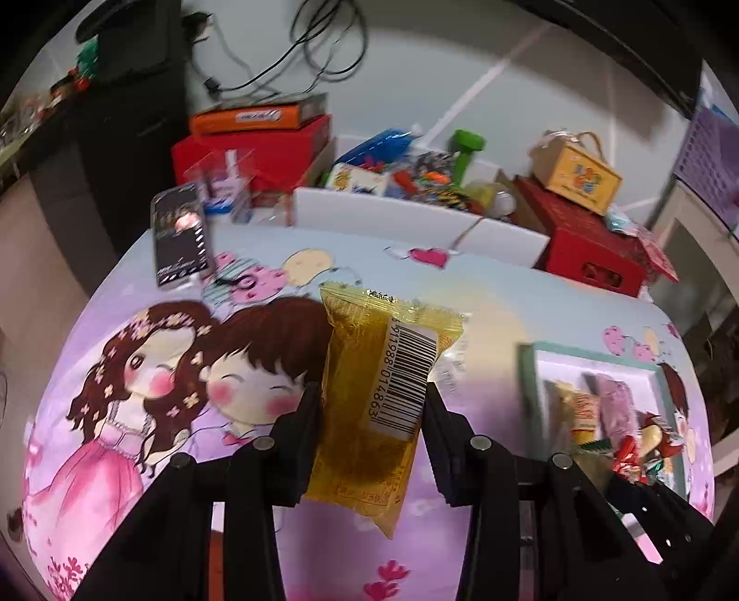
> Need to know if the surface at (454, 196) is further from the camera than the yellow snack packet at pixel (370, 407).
yep
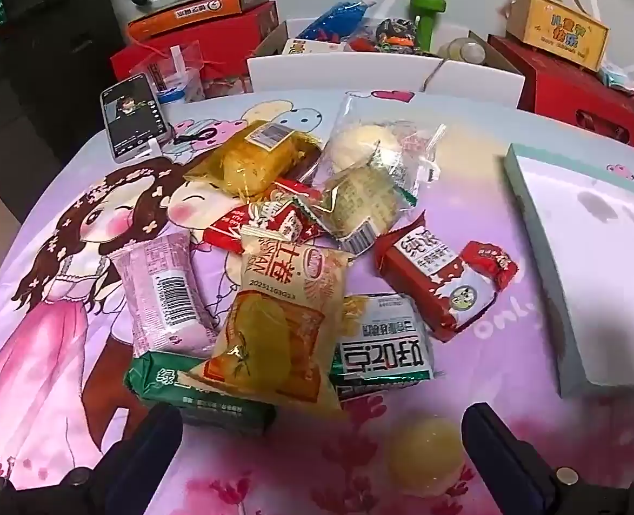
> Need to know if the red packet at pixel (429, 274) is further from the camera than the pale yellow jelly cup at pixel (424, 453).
yep
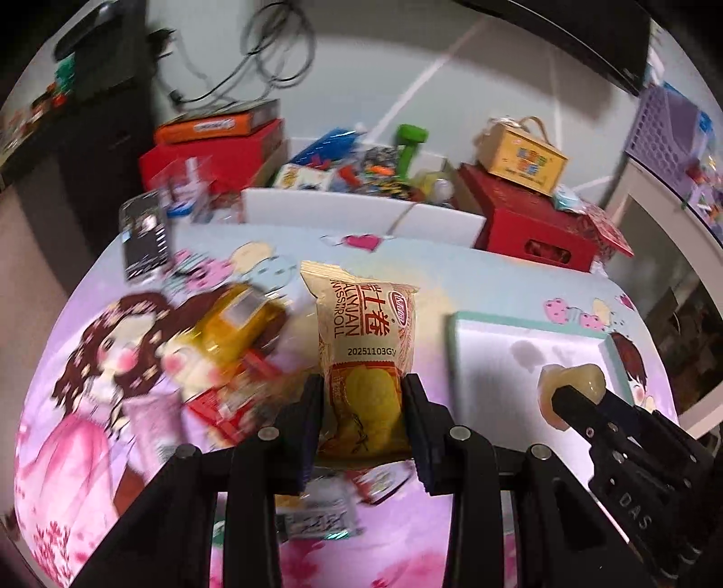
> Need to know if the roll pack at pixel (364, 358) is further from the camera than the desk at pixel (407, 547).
nope
